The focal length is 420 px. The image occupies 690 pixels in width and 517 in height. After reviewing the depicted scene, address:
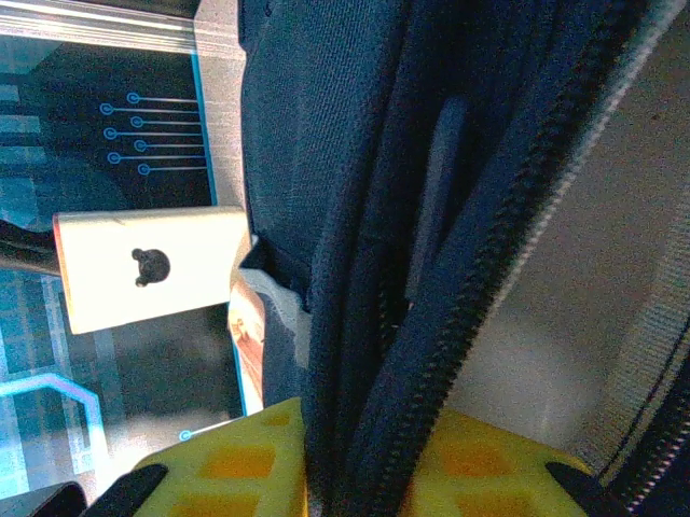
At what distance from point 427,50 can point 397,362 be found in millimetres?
46

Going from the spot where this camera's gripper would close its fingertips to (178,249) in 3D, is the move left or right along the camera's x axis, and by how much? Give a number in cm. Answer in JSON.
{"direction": "left", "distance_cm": 19.6}

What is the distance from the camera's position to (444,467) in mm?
62

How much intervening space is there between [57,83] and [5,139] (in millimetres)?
106

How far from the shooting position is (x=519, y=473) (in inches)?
2.36

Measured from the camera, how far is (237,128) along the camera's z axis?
505mm

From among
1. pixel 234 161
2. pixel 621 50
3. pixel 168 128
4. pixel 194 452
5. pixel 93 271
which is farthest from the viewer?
pixel 168 128

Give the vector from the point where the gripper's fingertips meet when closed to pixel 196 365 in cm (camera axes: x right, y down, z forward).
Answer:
(-24.8, 13.5, 59.8)

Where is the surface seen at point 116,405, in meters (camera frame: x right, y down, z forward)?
(-0.350, 0.218, 0.638)

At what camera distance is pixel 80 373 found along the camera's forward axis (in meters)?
0.615

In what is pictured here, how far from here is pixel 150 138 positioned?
65.3 centimetres

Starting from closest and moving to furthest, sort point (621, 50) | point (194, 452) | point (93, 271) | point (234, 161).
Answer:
point (621, 50)
point (194, 452)
point (93, 271)
point (234, 161)

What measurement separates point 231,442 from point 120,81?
72.0 cm

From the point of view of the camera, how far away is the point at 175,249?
0.485 m

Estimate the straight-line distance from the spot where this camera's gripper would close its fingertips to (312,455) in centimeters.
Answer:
2.3

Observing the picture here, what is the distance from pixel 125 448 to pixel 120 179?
0.413 metres

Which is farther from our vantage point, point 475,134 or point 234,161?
point 234,161

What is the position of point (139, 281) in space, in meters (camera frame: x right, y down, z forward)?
(-0.232, 0.021, 0.470)

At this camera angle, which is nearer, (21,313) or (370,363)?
(370,363)

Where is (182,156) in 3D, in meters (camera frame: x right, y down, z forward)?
(-0.263, -0.171, 0.675)

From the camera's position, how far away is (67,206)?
60.6 centimetres

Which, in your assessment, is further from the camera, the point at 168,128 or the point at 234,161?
the point at 168,128

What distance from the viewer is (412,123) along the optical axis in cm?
6.4

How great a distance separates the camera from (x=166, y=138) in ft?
2.179

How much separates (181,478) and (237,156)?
50.3 cm

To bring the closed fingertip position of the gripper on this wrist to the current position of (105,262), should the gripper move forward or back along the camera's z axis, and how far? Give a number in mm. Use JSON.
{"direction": "forward", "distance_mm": 354}

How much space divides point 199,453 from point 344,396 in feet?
0.081
